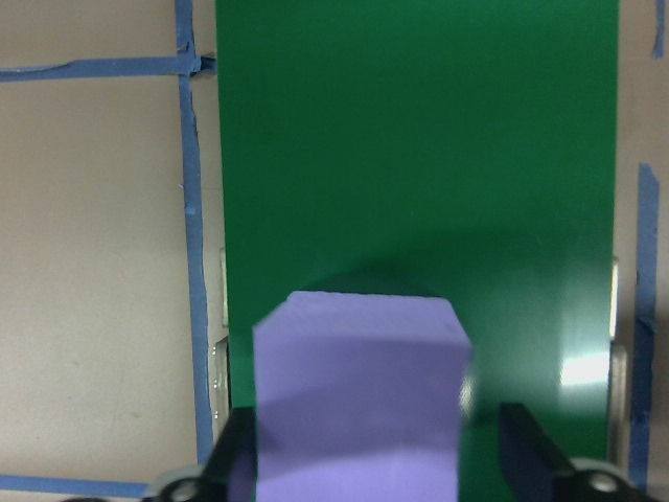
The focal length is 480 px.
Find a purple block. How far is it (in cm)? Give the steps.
Pixel: (361, 371)
Opposite edges: (257, 396), (458, 396)
Apparent size = 458 - 257 = 201 px
Physical size: about 5.8 cm
Depth = focal length * physical size / apparent size = 480 * 5.8 / 201 = 13.9 cm
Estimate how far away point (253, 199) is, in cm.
19.2
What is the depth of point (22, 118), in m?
0.276
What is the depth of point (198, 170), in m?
0.268
